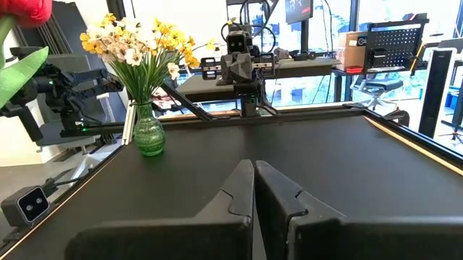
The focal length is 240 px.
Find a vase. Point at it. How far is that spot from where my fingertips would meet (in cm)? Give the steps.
Where the fingertips would meet: at (259, 170), depth ~ 10.9 cm
Vase: at (148, 132), depth ~ 57.2 cm
Forward = object depth - fingertip depth = 57.2 - 10.9 = 46.3 cm
Right of the fingertips ~ -22.4 cm
Down from the fingertips ~ -1.2 cm
Distance = sqrt(forward**2 + right**2 + down**2) = sqrt(46.3**2 + (-22.4)**2 + (-1.2)**2) = 51.4 cm
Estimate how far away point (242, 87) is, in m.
0.721
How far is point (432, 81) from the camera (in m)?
2.094
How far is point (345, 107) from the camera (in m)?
0.811
